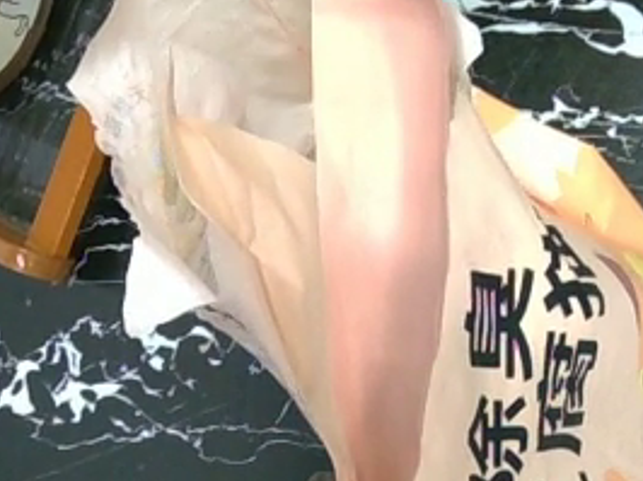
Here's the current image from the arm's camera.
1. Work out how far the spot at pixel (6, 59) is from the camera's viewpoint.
Depth: 44.8 cm.
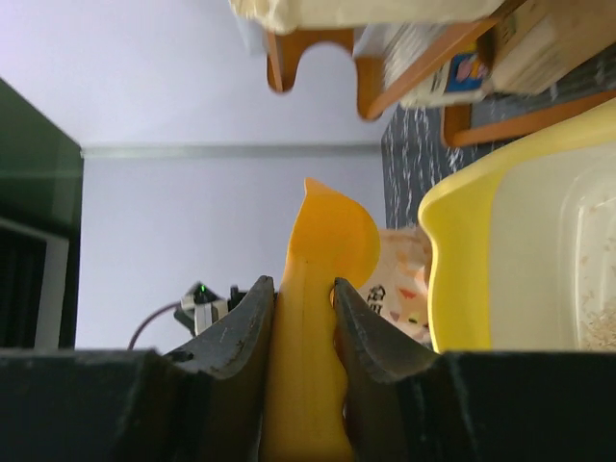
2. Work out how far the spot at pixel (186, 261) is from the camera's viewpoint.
Depth: 114.3 cm.
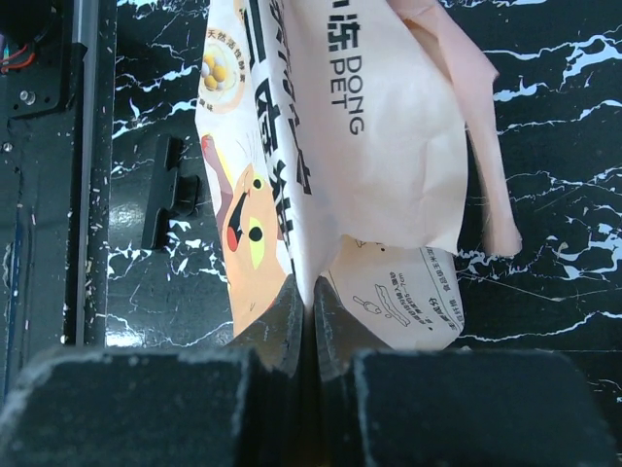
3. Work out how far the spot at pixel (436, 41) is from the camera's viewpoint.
Depth: 15.7 cm.
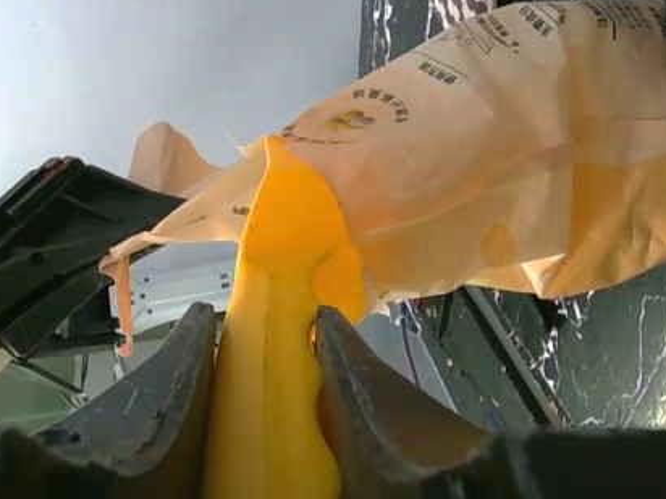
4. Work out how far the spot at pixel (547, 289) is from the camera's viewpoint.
Depth: 29.7 cm.
